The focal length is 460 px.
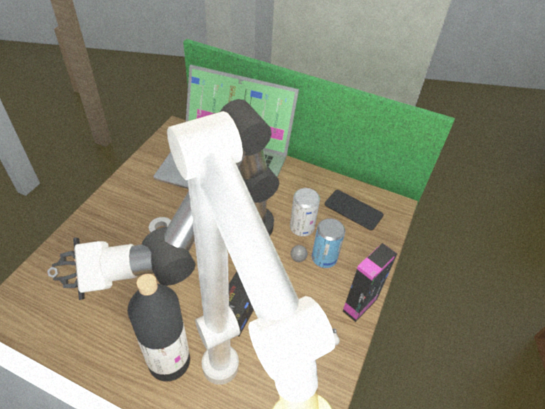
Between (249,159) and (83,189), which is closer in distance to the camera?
(249,159)

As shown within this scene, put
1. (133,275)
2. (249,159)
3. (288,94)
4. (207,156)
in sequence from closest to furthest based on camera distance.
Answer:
(207,156)
(133,275)
(249,159)
(288,94)

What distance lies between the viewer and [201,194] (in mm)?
520

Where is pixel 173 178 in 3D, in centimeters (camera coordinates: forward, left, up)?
(129.9, 28.3, 7.3)

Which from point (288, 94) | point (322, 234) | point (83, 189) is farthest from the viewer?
point (83, 189)

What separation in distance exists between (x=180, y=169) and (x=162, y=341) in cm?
42.6

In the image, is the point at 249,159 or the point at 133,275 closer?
the point at 133,275

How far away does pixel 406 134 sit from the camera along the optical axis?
4.322ft

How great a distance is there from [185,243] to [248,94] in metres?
0.598

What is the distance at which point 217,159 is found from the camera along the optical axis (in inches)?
18.33

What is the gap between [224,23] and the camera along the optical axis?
95.81 inches

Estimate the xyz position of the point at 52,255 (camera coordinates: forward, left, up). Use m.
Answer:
(1.121, 0.542, -0.126)

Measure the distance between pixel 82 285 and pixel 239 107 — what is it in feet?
1.550

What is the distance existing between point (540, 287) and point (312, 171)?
146.3 cm

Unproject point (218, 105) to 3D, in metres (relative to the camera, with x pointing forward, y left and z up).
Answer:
(1.376, 0.163, 0.298)

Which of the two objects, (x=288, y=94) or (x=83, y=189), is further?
(x=83, y=189)

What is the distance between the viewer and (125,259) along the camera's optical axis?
0.892 m

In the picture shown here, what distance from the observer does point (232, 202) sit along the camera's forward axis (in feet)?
1.486

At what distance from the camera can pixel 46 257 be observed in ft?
3.668

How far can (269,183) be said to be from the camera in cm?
104.3

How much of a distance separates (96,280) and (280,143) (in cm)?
68.7

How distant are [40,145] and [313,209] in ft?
6.868

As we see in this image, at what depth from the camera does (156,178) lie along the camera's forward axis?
1.299 metres
